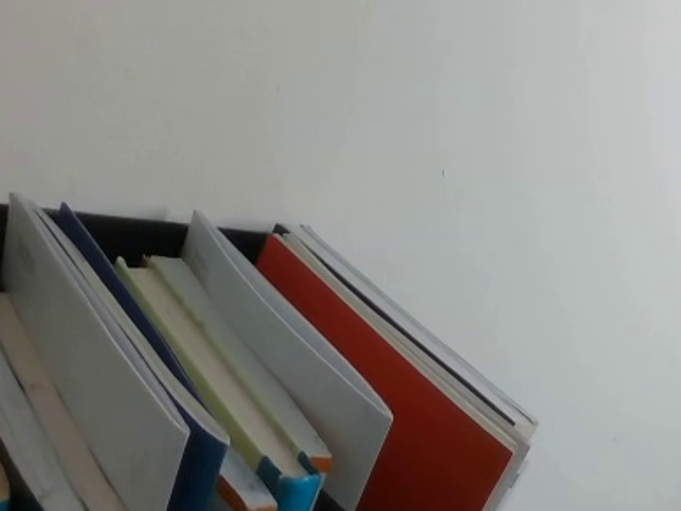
How much distance separates the camera from the surface at (x=30, y=104)?
53.1 centimeters.
Along the optical axis, what's the offset from the surface at (x=225, y=367) to the surface at (x=667, y=381)?
47.7 centimeters.
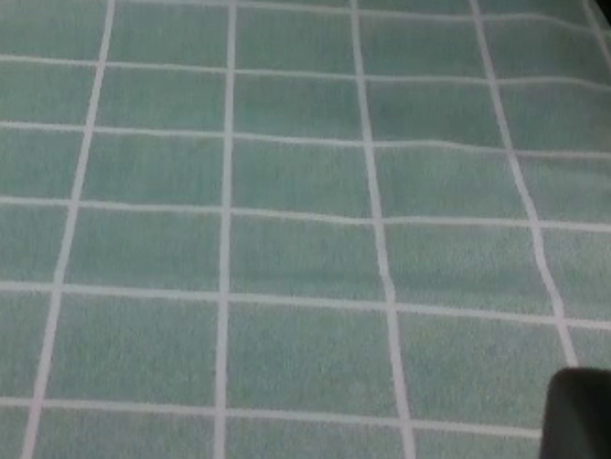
How much distance separates the camera from the surface at (x=219, y=249)?
39.0 centimeters.
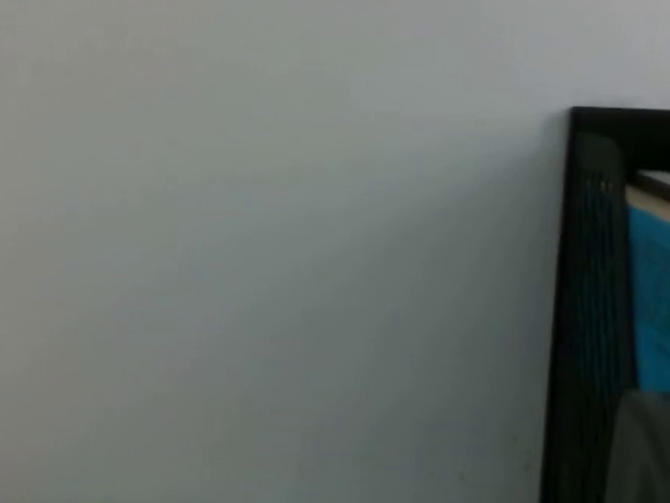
How much distance separates the camera from the surface at (x=391, y=93)?
55.7 centimeters.
